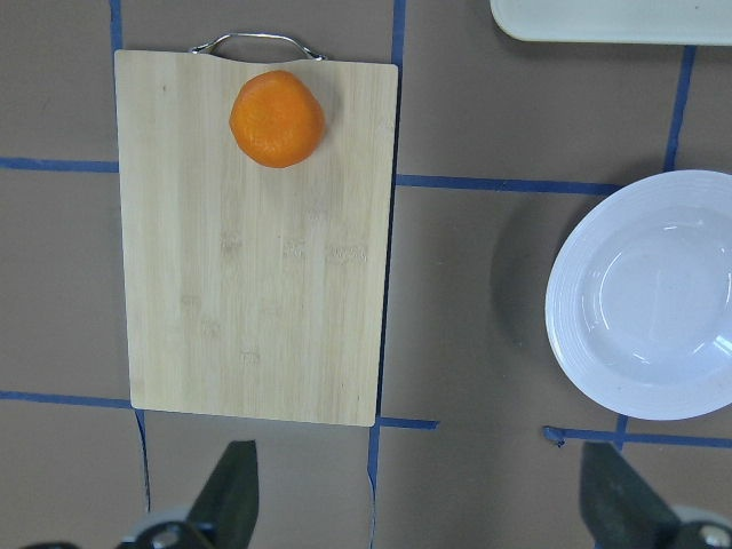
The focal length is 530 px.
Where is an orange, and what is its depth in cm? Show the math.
Position in the image: (277, 118)
Endpoints: (242, 86), (310, 154)
Span in the image = √((310 - 242)² + (154 - 86)²) = 96 px
True span ≈ 7.0 cm
Depth = focal length · true span / span in the image = 530 · 7.0 / 96 = 38.6 cm
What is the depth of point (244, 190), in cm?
46.9
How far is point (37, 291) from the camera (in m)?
0.517
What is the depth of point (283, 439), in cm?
54.0
